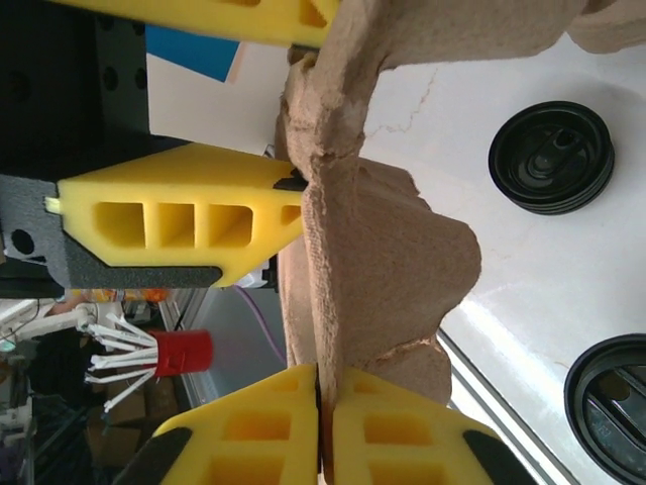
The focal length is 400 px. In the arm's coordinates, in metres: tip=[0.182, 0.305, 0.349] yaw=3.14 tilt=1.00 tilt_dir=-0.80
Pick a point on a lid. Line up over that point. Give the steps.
Lid: at (552, 152)
Going straight down, the gripper lands at: (406, 371)
Offset right in the picture ≈ -0.031 m, after correcting for the viewing angle (in raw pixels, the point is right of the landing spot)
Offset up in the picture ≈ 0.154 m
Picture right, in the arm's axes = (cos(yaw), sin(yaw)) = (cos(3.14), sin(3.14)) = (-1.000, 0.002)
Picture up, in the arm's axes = (-sin(yaw), cos(yaw)) = (-0.002, -1.000)
Move = offset right × picture right + offset up × picture up = -0.031 × (-1.000, 0.002) + 0.154 × (-0.002, -1.000) = (0.031, -0.154) m
New position = tip + move = (0.182, 0.305) + (0.031, -0.154) = (0.213, 0.151) m
Length of the move = √(0.031² + (-0.154)²) = 0.157 m
Lined up already (within 0.02 m)? 0.157 ≥ 0.02, so no
